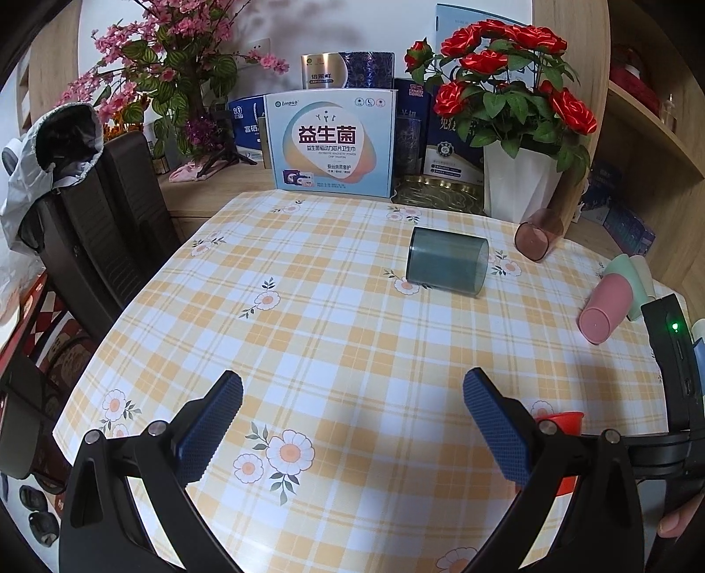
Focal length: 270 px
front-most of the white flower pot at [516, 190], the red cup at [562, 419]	The red cup
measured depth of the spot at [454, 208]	53.4 cm
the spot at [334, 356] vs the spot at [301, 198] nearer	The spot at [334, 356]
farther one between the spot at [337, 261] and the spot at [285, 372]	The spot at [337, 261]
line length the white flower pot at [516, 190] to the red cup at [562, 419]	39.7 cm
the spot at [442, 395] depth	22.7 cm
